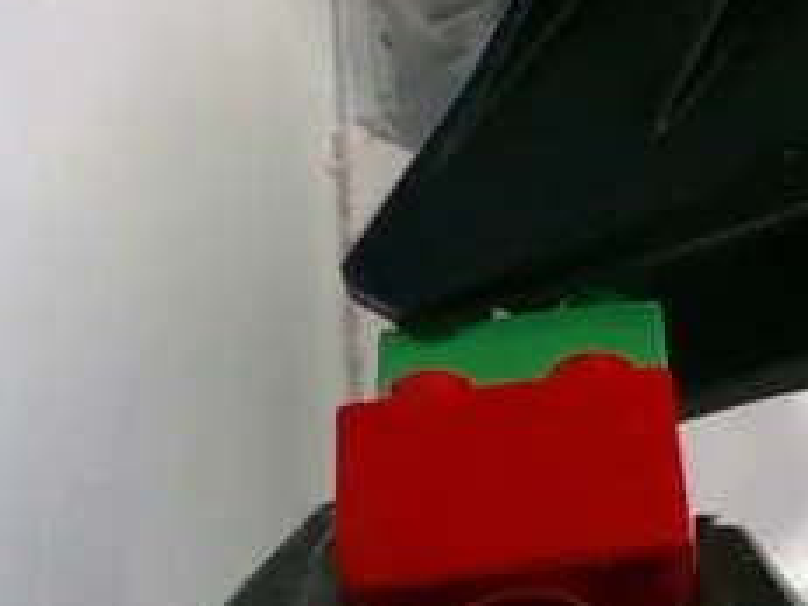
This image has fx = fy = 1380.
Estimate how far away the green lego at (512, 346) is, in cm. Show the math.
Actual span ~ 3.2 cm
Endpoints: (379, 363), (661, 329)
Span in the image = sqrt((661 - 379)**2 + (363 - 329)**2) = 284 px
Distance = focal length * actual span / span in the image = 1380 * 3.2 / 284 = 15.5 cm
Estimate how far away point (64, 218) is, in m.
0.366
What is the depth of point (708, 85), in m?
0.152
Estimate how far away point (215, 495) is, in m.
0.387
